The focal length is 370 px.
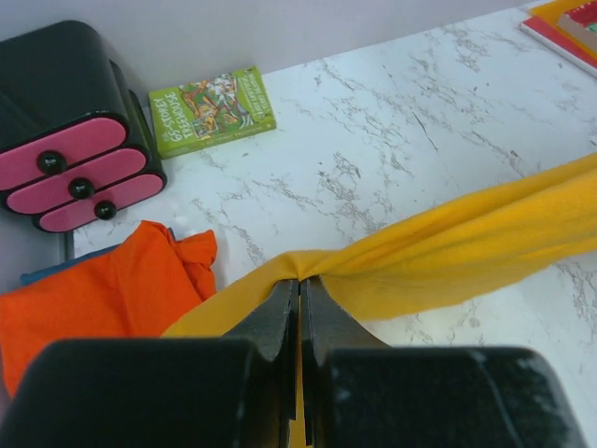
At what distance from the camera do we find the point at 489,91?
0.637 meters

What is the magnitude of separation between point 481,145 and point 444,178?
94 mm

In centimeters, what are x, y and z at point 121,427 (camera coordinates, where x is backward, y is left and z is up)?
(-2.9, 1.5, -1.6)

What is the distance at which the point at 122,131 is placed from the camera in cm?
45.5

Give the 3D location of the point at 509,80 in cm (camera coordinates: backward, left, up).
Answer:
(-64.5, -36.7, 25.8)

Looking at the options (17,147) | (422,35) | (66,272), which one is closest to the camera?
(17,147)

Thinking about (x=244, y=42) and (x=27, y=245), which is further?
(x=244, y=42)

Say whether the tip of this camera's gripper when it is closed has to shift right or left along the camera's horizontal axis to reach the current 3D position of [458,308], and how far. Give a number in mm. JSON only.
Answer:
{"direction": "right", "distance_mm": 205}

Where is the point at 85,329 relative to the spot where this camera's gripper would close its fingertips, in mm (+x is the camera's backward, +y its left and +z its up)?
(-276, 255, -103)

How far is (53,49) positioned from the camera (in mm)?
479

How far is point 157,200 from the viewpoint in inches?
22.79

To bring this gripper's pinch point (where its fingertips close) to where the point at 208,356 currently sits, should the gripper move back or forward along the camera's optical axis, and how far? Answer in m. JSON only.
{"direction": "back", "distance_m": 0.116}

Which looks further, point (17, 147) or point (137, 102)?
point (137, 102)

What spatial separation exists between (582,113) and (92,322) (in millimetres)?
796

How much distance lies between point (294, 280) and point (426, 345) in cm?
39.2

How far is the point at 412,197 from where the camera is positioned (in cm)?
55.3

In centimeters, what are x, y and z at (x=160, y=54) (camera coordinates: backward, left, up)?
(-59.4, 23.4, 28.0)

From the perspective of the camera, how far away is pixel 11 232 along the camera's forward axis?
1.630 feet

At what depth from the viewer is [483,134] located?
597mm

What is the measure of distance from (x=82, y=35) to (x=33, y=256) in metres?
0.317

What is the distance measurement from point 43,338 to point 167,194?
259mm

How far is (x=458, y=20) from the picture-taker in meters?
0.718

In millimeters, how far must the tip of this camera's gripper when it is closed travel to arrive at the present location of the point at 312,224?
396

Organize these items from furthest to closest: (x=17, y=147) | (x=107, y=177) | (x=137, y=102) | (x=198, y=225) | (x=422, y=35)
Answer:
1. (x=422, y=35)
2. (x=137, y=102)
3. (x=198, y=225)
4. (x=107, y=177)
5. (x=17, y=147)

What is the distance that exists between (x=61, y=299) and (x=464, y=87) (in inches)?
27.47

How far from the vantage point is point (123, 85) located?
0.549 metres

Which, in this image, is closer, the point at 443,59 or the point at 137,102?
the point at 137,102
